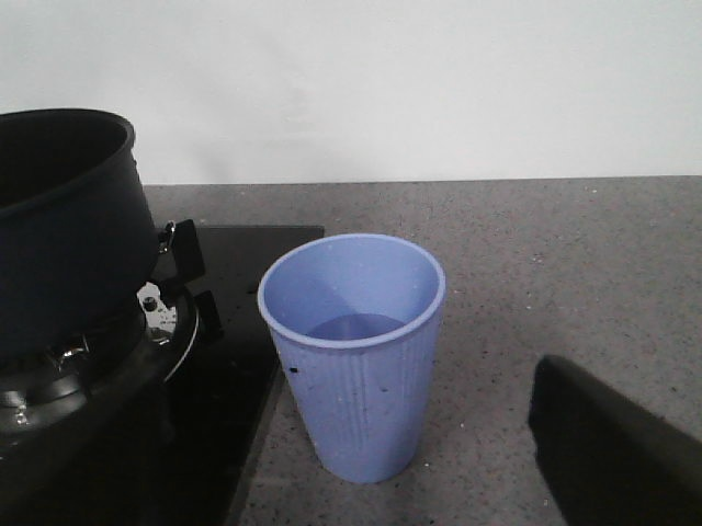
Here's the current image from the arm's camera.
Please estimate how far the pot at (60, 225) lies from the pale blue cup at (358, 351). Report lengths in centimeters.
roughly 15.7 centimeters
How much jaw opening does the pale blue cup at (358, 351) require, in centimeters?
roughly 7.3 centimeters
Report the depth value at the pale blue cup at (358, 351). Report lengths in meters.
roughly 0.205 meters
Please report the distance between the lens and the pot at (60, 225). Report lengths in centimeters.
roughly 25.5 centimeters
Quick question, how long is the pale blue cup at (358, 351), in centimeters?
roughly 11.8 centimeters
